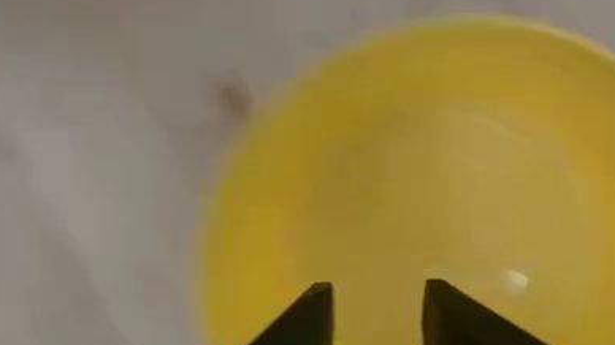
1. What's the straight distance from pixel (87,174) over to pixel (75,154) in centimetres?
roughly 0.7 centimetres
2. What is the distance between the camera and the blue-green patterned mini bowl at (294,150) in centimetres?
not in the image
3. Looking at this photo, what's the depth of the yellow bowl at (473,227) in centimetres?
roughly 15.0 centimetres
